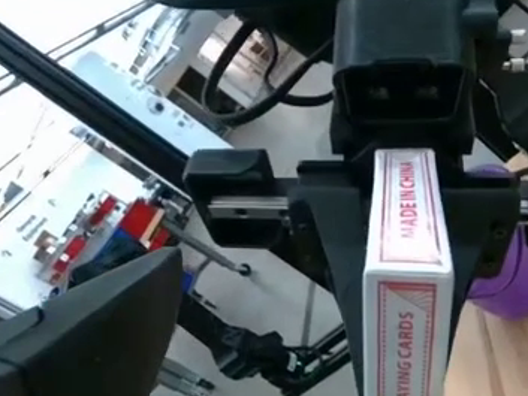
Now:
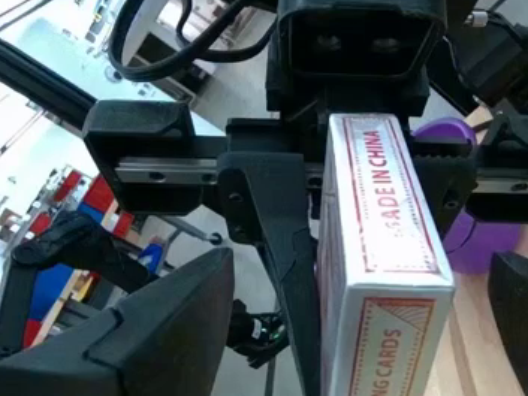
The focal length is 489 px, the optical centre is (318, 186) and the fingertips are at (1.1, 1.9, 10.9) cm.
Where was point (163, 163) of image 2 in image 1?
[246, 201]
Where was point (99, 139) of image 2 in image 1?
[197, 181]
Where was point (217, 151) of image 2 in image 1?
[289, 189]
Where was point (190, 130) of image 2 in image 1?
[269, 173]
